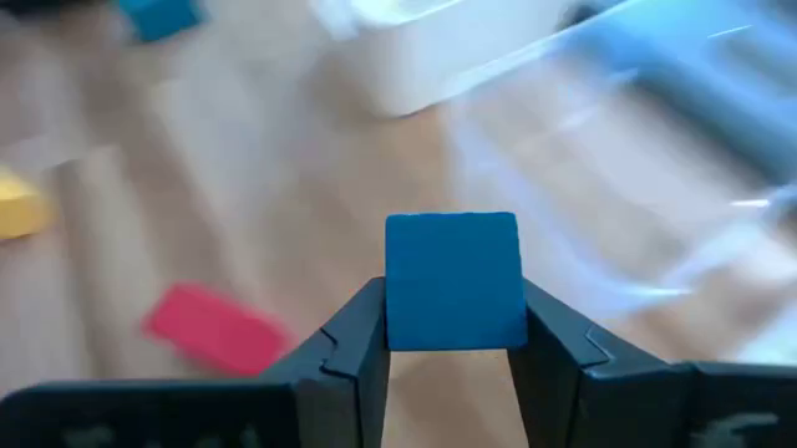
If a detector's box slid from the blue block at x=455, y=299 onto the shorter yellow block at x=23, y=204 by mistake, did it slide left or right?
left
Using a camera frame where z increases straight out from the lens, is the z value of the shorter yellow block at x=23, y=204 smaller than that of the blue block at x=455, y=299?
no
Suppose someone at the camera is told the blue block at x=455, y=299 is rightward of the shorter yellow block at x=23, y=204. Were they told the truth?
yes
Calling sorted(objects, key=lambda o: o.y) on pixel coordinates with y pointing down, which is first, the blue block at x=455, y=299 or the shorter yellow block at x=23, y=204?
the shorter yellow block
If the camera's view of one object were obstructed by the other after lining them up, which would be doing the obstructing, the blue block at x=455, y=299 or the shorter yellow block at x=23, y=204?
the blue block
